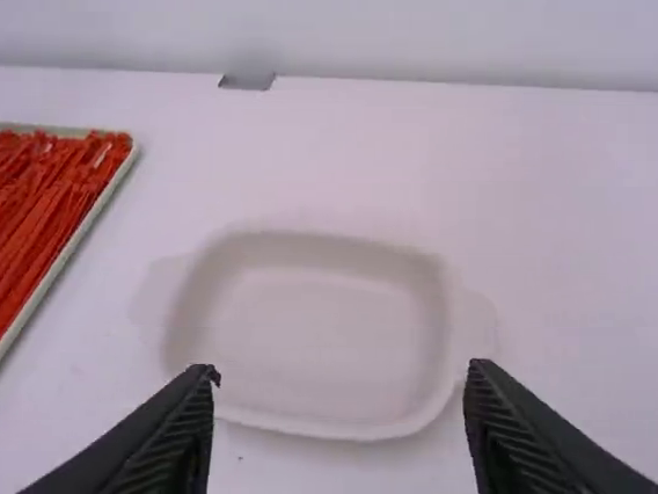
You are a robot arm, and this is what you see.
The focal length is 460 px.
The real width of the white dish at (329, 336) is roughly 7.9 in.
